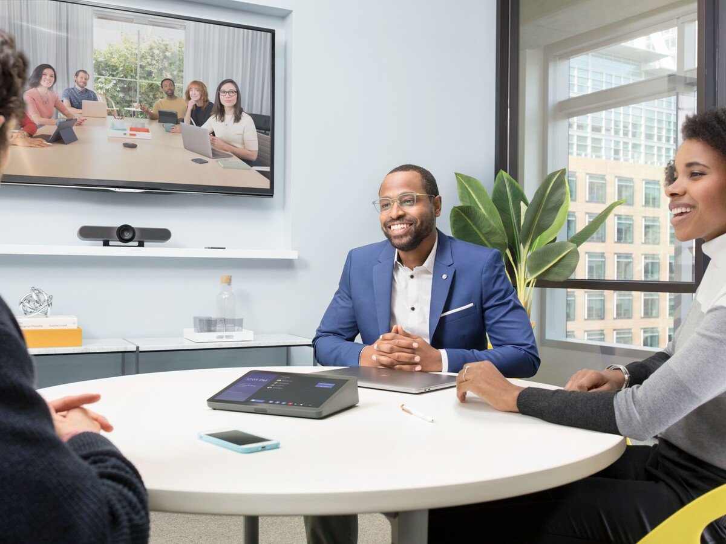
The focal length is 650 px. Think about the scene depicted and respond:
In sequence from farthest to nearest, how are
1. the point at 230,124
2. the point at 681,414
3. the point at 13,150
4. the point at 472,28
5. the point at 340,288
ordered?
the point at 472,28 → the point at 230,124 → the point at 13,150 → the point at 340,288 → the point at 681,414

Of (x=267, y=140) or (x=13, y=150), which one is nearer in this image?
(x=13, y=150)

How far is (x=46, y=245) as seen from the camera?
349 cm

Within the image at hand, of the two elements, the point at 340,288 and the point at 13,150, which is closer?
the point at 340,288

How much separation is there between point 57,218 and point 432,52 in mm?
2705

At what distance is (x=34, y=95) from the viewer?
3426 mm

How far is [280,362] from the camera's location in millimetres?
3754

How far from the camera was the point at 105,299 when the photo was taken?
12.0ft

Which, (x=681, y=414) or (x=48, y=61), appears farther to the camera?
(x=48, y=61)

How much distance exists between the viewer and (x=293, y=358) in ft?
13.2

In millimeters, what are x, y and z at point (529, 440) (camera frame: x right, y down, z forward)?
(288, 293, 1130)

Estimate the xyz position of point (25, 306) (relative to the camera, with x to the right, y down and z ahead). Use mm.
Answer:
(-1690, 171, 3264)

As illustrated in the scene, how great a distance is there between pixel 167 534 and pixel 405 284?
133 centimetres

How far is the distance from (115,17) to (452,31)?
231 cm

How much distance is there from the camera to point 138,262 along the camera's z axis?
3.73 m

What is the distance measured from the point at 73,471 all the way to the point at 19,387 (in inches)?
4.1

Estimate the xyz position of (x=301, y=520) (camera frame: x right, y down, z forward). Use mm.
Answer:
(-253, 1023, 2682)

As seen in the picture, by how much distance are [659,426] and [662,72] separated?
324 cm

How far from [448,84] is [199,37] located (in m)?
1.78

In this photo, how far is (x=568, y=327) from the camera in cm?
432

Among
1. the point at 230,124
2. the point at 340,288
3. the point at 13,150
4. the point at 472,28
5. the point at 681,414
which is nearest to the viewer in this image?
the point at 681,414

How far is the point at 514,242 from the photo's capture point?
167 inches

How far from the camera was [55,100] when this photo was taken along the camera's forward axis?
3480 millimetres
